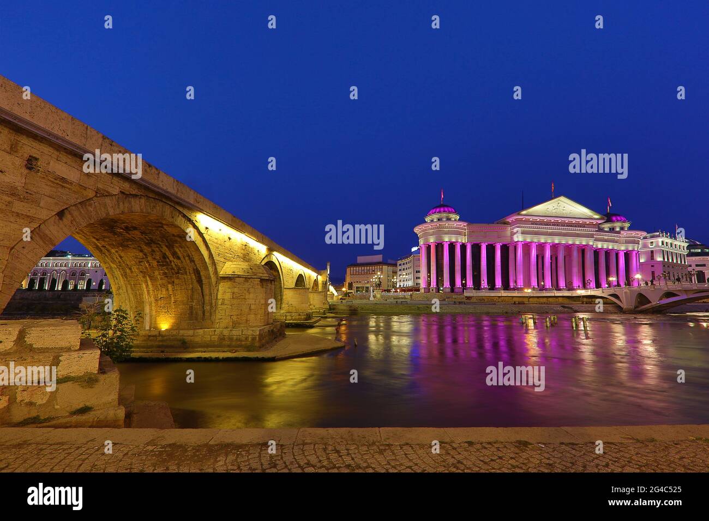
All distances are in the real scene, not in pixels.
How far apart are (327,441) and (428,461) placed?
43.8 inches

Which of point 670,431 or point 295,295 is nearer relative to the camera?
point 670,431

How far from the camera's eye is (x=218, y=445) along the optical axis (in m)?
3.78

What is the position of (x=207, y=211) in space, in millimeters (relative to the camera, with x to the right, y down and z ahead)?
(-5241, -1740, 12836)

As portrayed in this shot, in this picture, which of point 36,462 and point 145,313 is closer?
point 36,462

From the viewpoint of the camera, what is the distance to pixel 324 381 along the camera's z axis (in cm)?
999

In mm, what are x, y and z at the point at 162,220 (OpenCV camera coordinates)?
(-5762, -1188, 10820)

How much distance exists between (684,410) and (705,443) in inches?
186

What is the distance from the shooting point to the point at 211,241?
545 inches

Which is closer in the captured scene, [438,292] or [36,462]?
[36,462]

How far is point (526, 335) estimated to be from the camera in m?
21.5

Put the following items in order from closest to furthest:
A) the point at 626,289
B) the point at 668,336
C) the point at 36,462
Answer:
the point at 36,462
the point at 668,336
the point at 626,289

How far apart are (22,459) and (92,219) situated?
5.64m

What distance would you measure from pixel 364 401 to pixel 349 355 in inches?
244

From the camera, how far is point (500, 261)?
74188mm

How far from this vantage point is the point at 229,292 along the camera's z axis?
45.3 feet

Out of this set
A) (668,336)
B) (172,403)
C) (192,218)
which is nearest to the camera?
(172,403)

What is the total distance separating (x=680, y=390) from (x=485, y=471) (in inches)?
363

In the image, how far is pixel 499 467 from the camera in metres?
3.34

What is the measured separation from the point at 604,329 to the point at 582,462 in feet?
86.3

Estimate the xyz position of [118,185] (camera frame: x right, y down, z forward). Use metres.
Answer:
(-5.63, -1.79, 8.59)

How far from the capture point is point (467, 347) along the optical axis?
16.4 metres

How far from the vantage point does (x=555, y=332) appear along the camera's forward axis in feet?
76.5
